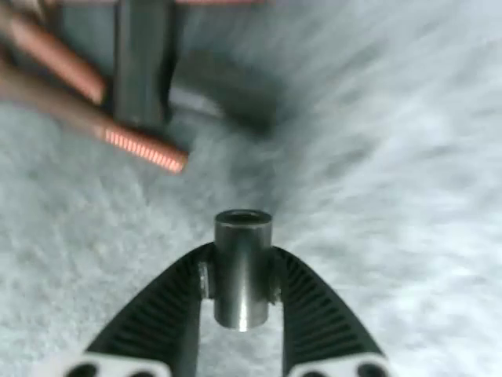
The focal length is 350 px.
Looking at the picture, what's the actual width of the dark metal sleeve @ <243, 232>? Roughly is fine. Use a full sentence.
To grasp the dark metal sleeve @ <243, 232>, the gripper must open about 17 mm.
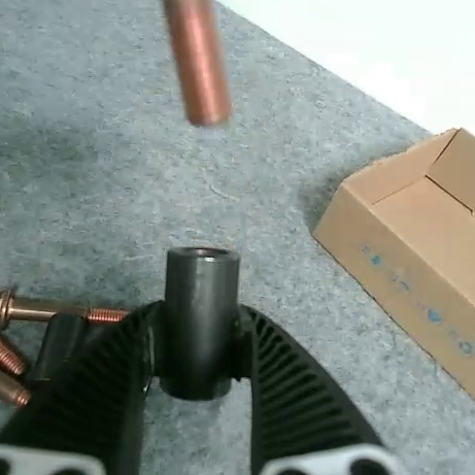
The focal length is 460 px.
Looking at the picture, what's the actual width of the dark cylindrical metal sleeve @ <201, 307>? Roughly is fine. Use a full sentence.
To grasp the dark cylindrical metal sleeve @ <201, 307>, the gripper must open about 18 mm.
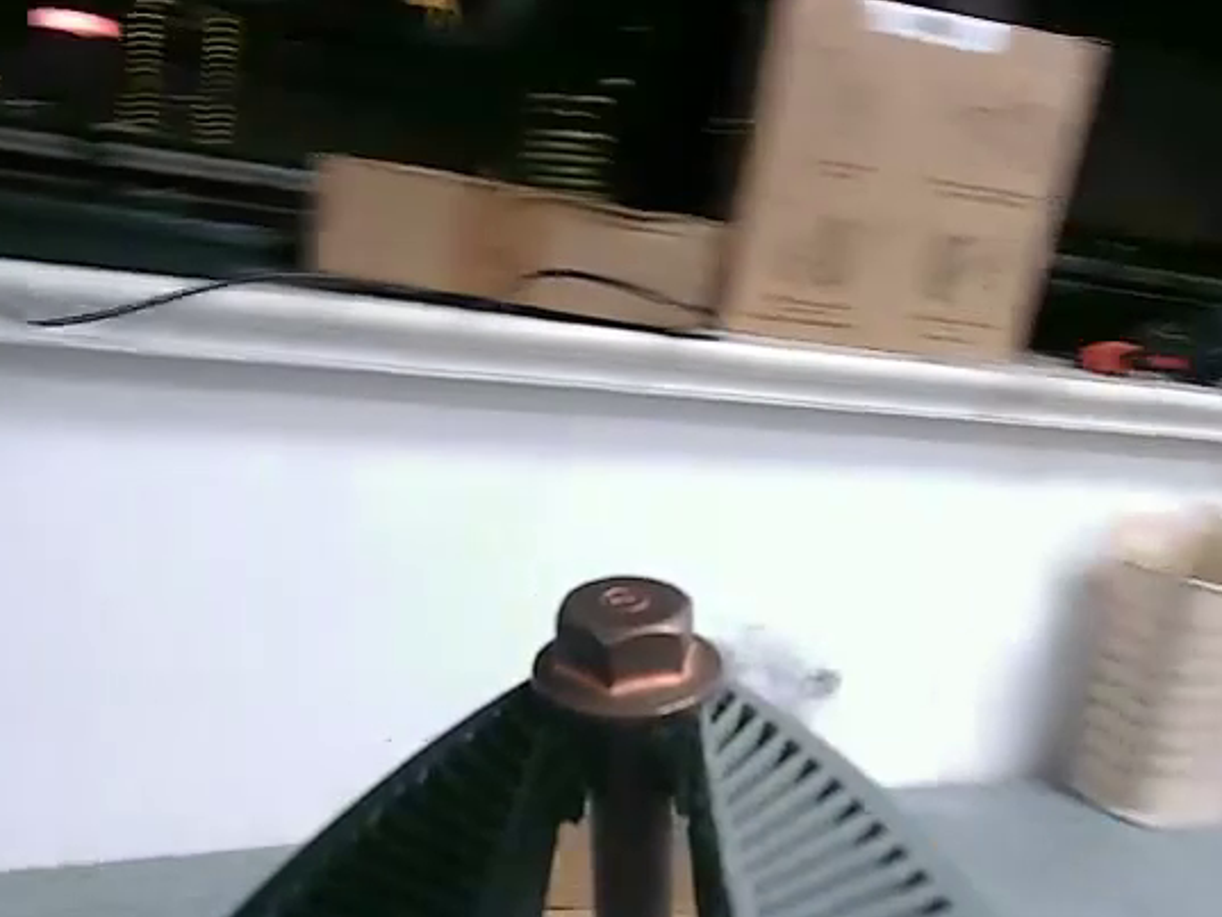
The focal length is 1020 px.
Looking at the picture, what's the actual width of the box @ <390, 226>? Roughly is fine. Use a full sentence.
To grasp the box @ <390, 226>, the gripper must open about 53 mm.
